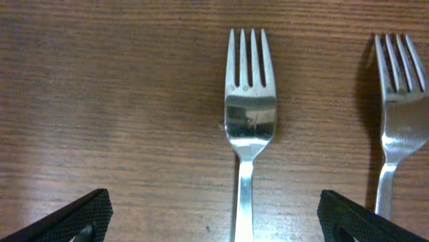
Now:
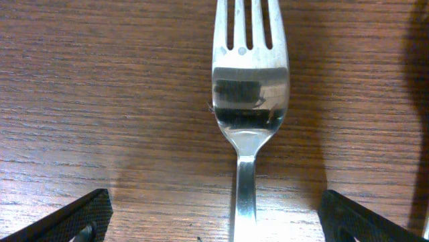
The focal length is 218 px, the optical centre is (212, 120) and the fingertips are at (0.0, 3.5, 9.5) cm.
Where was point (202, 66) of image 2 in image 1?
[214, 95]
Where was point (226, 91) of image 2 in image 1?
[234, 115]
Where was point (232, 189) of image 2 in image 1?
[234, 188]
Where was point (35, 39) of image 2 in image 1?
[88, 73]
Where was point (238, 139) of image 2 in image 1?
[242, 149]
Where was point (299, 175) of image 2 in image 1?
[284, 176]
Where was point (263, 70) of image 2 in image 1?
[260, 101]
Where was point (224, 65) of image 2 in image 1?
[233, 97]
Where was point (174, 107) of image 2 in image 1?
[192, 125]
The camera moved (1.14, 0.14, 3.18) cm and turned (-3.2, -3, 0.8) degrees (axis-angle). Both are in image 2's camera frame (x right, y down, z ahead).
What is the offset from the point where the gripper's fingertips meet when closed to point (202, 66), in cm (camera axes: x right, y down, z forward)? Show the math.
In image 1: (214, 95)
Lens distortion: small
Without the rotation = (214, 95) rotated by (3.2, 3, -0.8) degrees = (225, 82)
Shift in x = 225 - 202 = 23 px
Pixels from centre = 225 - 212 = 13 px
Depth = (focal length * move right - pixels from centre * move ahead) / shift = (218 * 1.14 - 13 * 3.18) / 23 = (248.52 - 41.34) / 23 = 207.18 / 23 = 9.0 cm
Right of the camera = (x - centre x) * depth / focal length = (202 - 212) * 9.0 / 218 = -0.4 cm
Down from the camera = (y - centre y) * depth / focal length = (66 - 120) * 9.0 / 218 = -2.2 cm
From the fingertips = (right, down, depth) - fingertips = (-0.4, -2.2, 9.0) - (0.0, 3.5, 9.5) = (-0.4, -5.7, -0.5) cm
Between the fingers? no
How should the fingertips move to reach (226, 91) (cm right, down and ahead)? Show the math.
In image 1: (234, 115)
Lens distortion: small
Without the rotation = (234, 115) rotated by (3.2, 3, -0.8) degrees = (246, 102)
Shift in x = 246 - 226 = 20 px
Pixels from centre = 246 - 212 = 34 px
Depth = (focal length * move right - pixels from centre * move ahead) / shift = (218 * 1.14 - 34 * 3.18) / 20 = (248.52 - 108.12) / 20 = 140.4 / 20 = 7.0 cm
Right of the camera = (x - centre x) * depth / focal length = (226 - 212) * 7.0 / 218 = 0.4 cm
Down from the camera = (y - centre y) * depth / focal length = (91 - 120) * 7.0 / 218 = -0.9 cm
From the fingertips = (right, down, depth) - fingertips = (0.4, -0.9, 7.0) - (0.0, 3.5, 9.5) = (0.4, -4.4, -2.5) cm
Between the fingers? no
